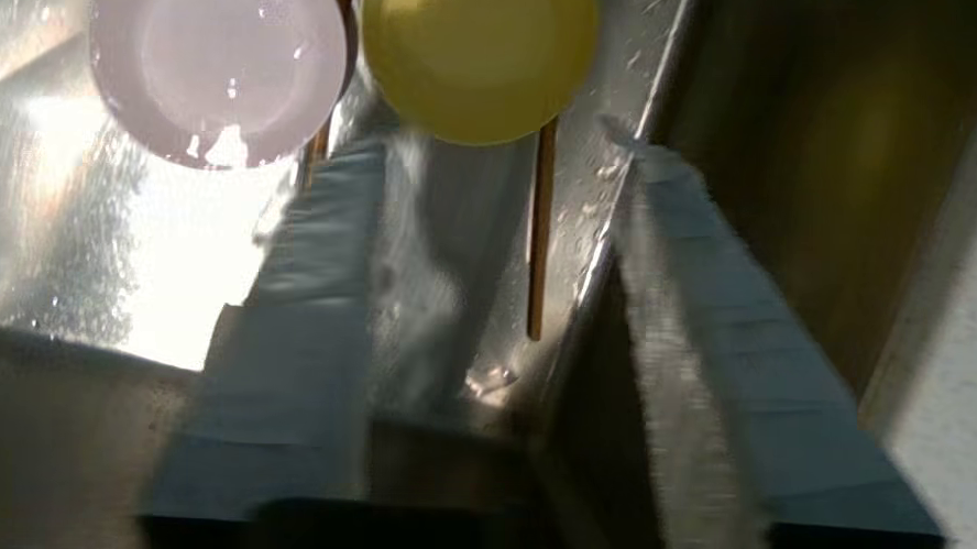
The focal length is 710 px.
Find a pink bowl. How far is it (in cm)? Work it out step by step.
Position in the image: (221, 39)
Opposite edges: (87, 41), (348, 41)
Apparent size = 348 − 87 = 261 px
Physical size ≈ 12.3 cm
Distance from the camera = focal length × physical size / apparent size = 710 × 12.3 / 261 = 33.5 cm
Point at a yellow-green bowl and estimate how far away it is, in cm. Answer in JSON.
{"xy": [482, 18], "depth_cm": 35.8}
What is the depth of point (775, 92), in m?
0.33
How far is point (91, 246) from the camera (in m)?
0.40
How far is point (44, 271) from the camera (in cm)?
39.5
